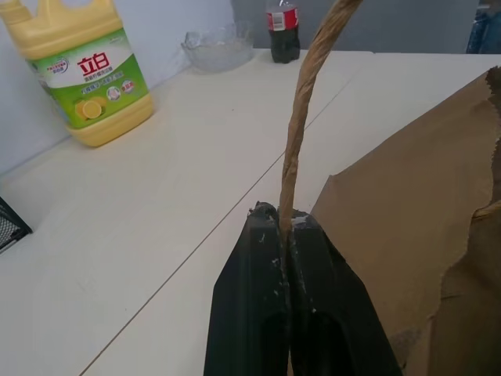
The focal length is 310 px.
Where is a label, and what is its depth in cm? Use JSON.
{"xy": [91, 80], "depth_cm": 44.3}
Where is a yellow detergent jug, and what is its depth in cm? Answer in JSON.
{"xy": [77, 51], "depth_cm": 42.0}
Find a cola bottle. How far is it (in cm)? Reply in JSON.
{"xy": [282, 23], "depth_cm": 57.1}
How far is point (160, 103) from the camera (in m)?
0.595
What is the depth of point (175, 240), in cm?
31.1
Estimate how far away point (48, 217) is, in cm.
38.5
